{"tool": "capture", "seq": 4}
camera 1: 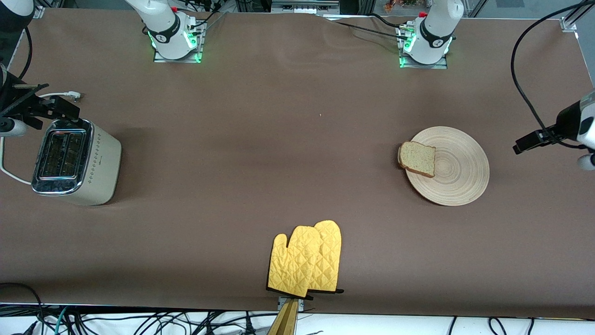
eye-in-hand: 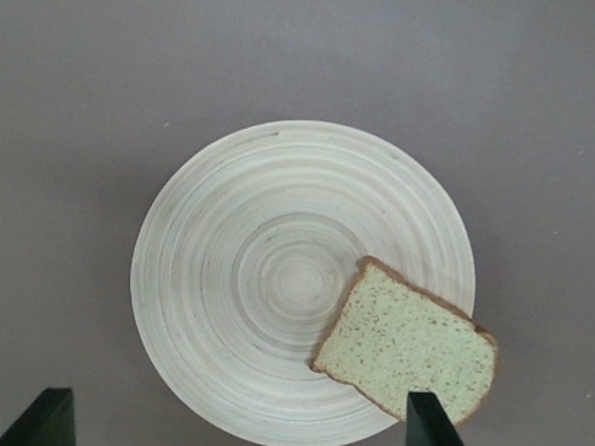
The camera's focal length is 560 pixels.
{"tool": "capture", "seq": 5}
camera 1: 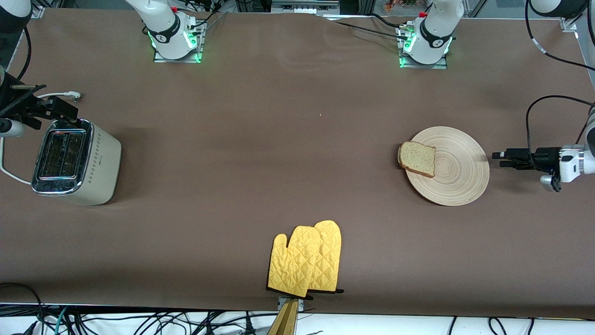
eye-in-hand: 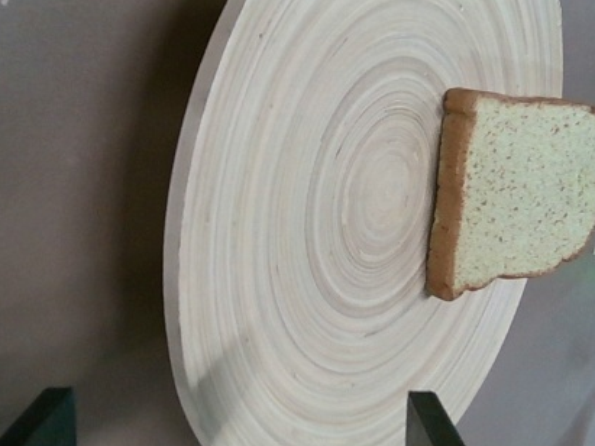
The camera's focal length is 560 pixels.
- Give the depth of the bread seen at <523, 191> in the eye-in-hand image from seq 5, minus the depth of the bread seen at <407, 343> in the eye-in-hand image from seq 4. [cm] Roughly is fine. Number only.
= -16
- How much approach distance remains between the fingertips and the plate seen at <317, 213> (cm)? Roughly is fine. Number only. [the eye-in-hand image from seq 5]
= 8
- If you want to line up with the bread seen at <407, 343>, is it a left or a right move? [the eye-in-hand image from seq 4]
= right
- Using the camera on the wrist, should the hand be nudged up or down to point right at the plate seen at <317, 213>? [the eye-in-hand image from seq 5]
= up
